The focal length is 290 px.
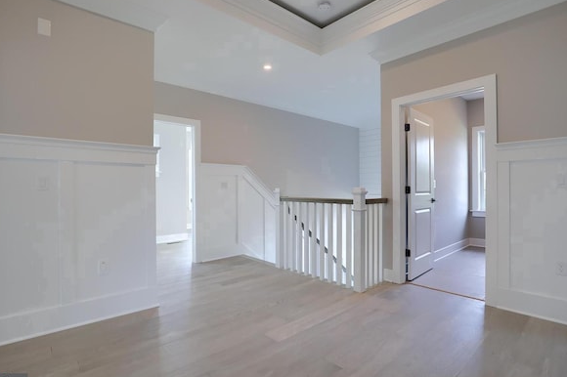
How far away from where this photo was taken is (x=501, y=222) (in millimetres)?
2700

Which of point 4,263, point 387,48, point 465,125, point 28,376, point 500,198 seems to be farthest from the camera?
point 465,125

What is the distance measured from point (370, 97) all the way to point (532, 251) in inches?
129

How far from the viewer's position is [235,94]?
464cm

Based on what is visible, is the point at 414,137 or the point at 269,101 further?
the point at 269,101

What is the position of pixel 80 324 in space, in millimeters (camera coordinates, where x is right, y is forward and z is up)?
(-1596, 2257, -1072)

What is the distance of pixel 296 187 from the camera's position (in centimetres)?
586

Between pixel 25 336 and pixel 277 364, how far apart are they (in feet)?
6.00

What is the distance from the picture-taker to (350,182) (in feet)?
23.7

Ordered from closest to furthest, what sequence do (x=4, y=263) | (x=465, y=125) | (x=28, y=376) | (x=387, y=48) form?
1. (x=28, y=376)
2. (x=4, y=263)
3. (x=387, y=48)
4. (x=465, y=125)

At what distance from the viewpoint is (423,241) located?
3743 millimetres

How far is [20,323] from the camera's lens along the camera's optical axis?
2.03 m

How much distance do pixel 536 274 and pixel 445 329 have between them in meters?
0.97

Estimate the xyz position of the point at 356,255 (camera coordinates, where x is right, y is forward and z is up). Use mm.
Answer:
(755, 3102, -698)

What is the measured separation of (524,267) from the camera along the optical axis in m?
2.58

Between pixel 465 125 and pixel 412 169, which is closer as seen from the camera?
pixel 412 169

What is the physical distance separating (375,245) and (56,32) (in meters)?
3.53

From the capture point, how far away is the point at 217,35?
2903 millimetres

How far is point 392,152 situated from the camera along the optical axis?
11.3ft

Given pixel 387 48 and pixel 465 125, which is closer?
pixel 387 48

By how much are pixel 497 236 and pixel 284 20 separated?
2.86 m

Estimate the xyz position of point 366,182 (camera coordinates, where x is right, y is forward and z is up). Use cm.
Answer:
(205, 744, 16)

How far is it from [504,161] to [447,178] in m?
2.38
